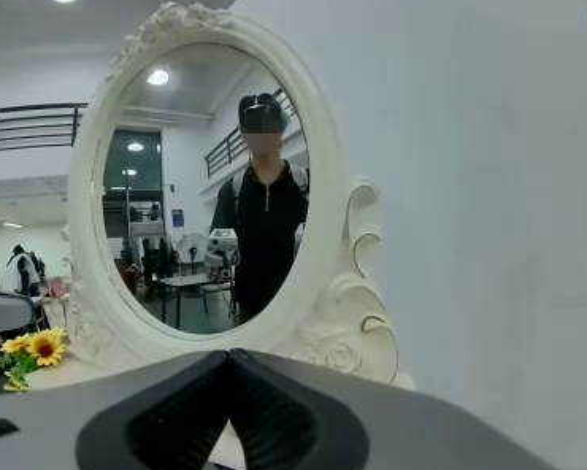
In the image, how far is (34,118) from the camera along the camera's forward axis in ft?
7.184

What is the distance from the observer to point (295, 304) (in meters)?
0.323

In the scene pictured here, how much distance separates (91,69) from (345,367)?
551.9cm

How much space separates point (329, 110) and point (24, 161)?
4.595 m

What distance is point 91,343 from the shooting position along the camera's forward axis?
14.32 inches

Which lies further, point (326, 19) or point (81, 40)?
point (81, 40)

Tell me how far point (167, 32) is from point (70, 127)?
14.093 ft

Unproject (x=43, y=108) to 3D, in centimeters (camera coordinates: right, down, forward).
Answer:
(-390.2, -215.8, 226.4)

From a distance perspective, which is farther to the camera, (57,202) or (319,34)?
(57,202)

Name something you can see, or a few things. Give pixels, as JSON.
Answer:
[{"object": "white wall", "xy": [510, 146]}]

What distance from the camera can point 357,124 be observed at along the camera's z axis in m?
0.356

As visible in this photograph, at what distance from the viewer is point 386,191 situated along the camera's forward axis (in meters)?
0.359

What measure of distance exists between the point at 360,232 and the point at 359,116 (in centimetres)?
18.3

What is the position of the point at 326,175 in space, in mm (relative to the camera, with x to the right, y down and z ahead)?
(44, -78, 321)

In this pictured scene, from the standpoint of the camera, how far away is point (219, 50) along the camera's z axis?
0.382 metres

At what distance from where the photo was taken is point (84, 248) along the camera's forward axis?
364 mm

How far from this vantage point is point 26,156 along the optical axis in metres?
2.146

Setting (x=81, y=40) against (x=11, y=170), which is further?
(x=81, y=40)
